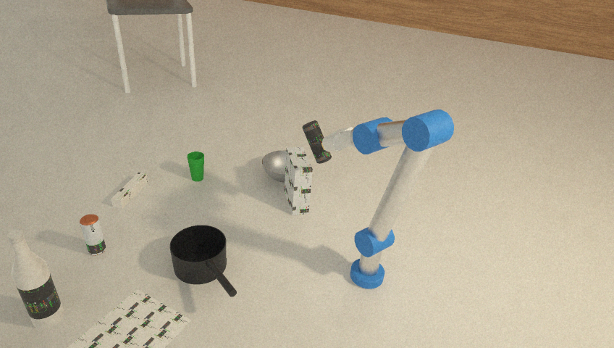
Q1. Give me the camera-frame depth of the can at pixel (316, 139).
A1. Roughly 1.34 metres.

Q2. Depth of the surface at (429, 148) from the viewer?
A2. I'd say 0.99 metres.

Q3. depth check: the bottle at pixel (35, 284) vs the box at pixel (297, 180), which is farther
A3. The box, by depth.

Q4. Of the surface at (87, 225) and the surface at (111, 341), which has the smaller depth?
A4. Looks like the surface at (111, 341).

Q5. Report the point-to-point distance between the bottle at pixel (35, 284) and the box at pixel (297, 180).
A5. Best guess: 0.83 metres.

